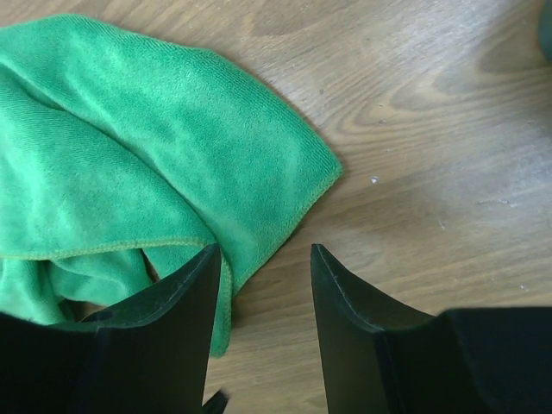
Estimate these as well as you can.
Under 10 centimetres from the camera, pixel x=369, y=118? No
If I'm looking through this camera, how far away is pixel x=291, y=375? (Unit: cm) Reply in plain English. That's 24.2 centimetres.
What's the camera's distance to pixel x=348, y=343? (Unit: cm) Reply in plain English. Maybe 7.3 centimetres.
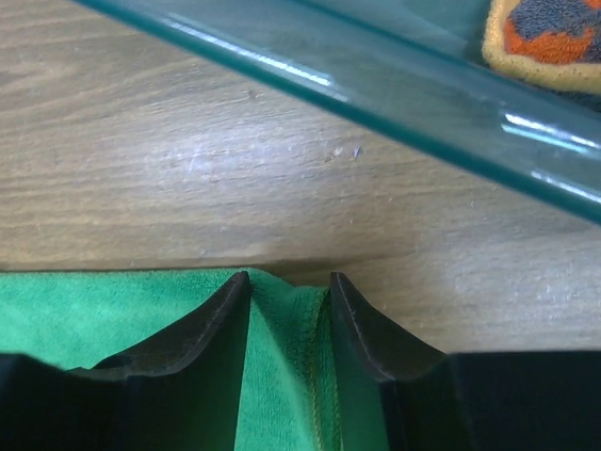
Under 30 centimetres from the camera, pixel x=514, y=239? Yes
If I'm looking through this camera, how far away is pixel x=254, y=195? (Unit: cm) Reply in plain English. That's 16.0 centimetres.
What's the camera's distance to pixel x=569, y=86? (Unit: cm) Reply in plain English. Maybe 8.4 centimetres.
